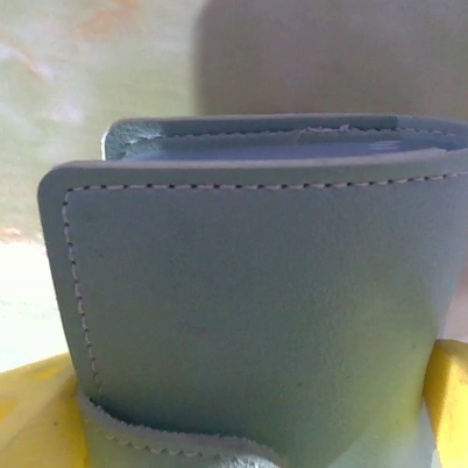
[INFO] Up/down (gripper camera) from the gripper axis to the card holder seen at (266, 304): Up
